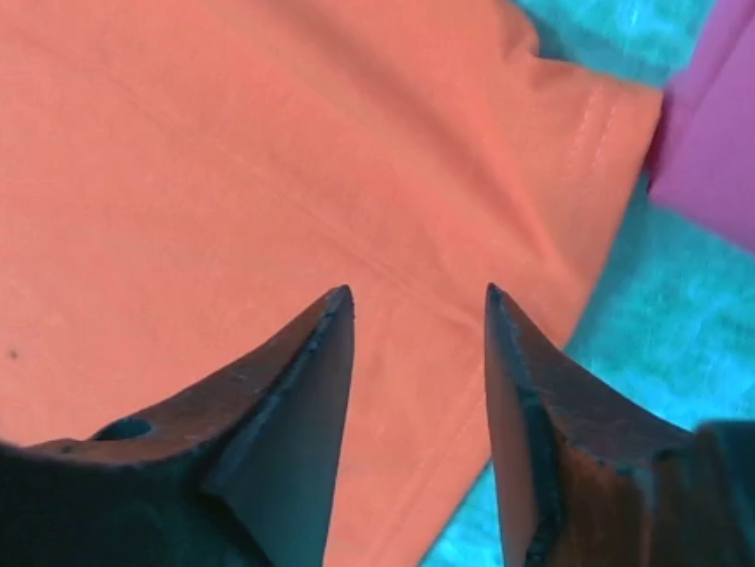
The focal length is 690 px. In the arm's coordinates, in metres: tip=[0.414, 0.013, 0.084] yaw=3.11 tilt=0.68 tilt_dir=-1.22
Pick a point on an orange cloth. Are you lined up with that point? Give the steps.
Orange cloth: at (183, 95)
Going straight down, the gripper lands at: (492, 224)
Error right in the picture ≈ -0.108 m
Error up in the picture ≈ 0.038 m
Picture right, in the arm's axes = (cos(yaw), sin(yaw)) = (cos(3.11), sin(3.11)) = (-1.000, 0.032)
Picture up, in the arm's axes = (-sin(yaw), cos(yaw)) = (-0.032, -1.000)
Move = error right × picture right + error up × picture up = -0.108 × (-1.000, 0.032) + 0.038 × (-0.032, -1.000) = (0.107, -0.041) m
Target = tip + move = (0.414, 0.013) + (0.107, -0.041) = (0.521, -0.028) m
Length of the move = √(0.107² + (-0.041)²) = 0.115 m
Lined up (within 0.02 m)? 0.115 ≥ 0.02, so no
